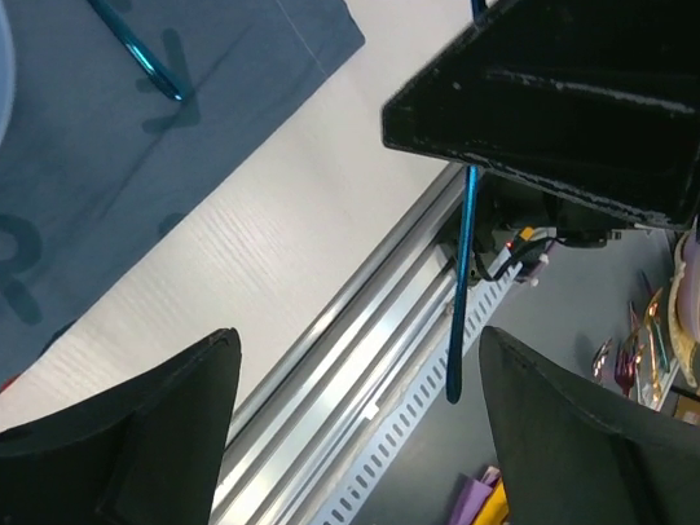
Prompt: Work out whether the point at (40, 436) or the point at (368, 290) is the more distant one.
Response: The point at (368, 290)

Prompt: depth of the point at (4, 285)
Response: About 26.0 cm

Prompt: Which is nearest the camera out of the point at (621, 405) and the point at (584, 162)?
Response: The point at (621, 405)

